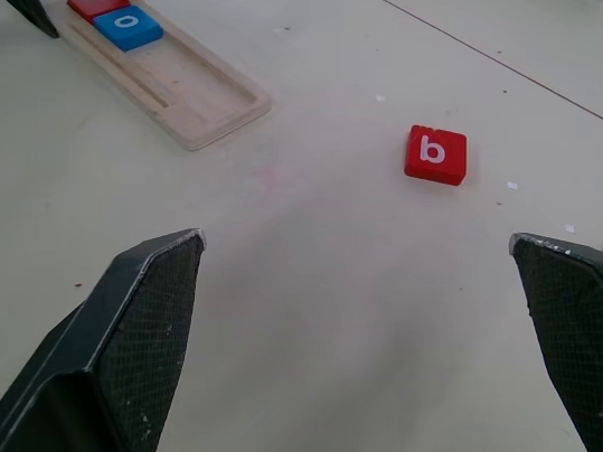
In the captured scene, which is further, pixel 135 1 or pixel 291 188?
pixel 135 1

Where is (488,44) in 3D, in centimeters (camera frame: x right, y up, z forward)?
(13.3, 13.0, 31.2)

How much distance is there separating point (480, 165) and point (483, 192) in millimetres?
21

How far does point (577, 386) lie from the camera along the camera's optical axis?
7.6 centimetres

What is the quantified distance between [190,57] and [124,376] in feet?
0.804

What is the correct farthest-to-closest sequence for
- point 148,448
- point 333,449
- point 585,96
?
point 585,96 → point 333,449 → point 148,448

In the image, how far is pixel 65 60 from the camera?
26.5 cm

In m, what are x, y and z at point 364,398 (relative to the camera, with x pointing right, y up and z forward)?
(0.022, -0.061, 0.155)

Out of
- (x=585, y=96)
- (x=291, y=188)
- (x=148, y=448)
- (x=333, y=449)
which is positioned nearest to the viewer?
(x=148, y=448)

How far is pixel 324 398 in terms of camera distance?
0.154 m

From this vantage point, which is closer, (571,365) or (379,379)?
(571,365)

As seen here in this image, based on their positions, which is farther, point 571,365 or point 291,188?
point 291,188

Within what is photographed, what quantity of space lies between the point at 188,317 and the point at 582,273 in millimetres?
75

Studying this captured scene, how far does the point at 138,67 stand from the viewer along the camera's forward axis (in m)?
0.258

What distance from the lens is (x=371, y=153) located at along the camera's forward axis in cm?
23.5

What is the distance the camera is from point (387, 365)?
160 mm

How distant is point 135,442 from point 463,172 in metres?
0.193

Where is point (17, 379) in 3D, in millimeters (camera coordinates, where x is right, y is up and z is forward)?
(-37, -20, 56)

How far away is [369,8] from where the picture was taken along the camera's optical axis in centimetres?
33.0

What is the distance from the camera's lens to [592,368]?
0.072 metres

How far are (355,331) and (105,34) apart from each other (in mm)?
235

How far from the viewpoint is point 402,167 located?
0.756 ft
